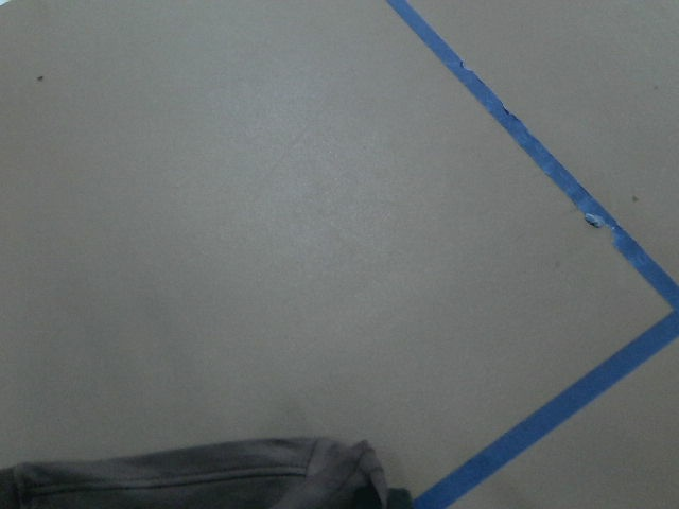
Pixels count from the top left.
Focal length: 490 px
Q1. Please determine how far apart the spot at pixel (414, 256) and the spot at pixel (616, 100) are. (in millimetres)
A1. Approx. 148 millimetres.

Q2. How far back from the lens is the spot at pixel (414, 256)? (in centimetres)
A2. Approx. 25 centimetres.

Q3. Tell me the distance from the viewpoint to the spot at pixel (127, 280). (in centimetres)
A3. Approx. 26 centimetres.

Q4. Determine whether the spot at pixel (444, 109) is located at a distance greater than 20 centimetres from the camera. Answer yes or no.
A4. Yes.

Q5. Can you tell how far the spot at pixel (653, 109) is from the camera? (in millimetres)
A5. Approx. 270 millimetres.

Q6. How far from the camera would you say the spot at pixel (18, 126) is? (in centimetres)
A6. Approx. 30 centimetres.

